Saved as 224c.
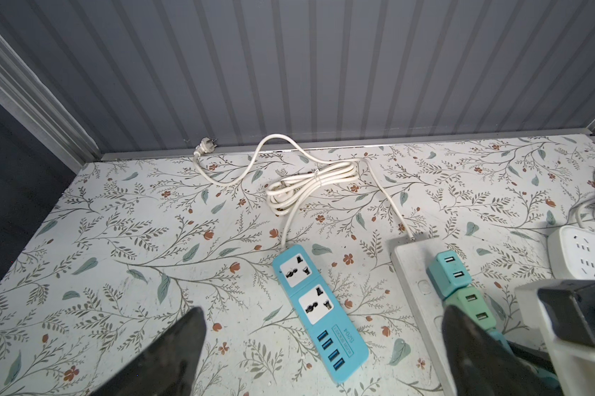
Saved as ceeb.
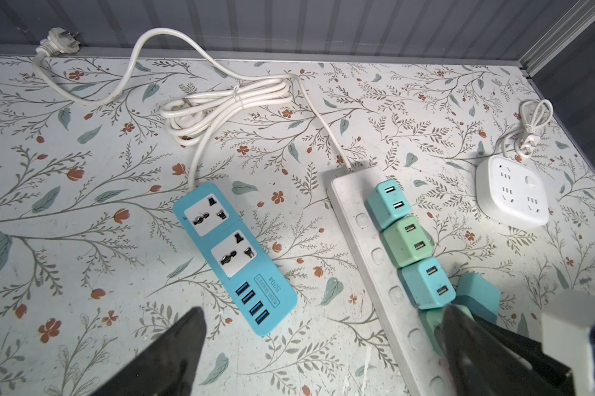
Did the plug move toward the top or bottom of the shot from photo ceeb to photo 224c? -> Bottom
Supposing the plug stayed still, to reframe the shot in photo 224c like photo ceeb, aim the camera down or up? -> Down
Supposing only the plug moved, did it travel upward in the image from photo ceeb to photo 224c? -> No
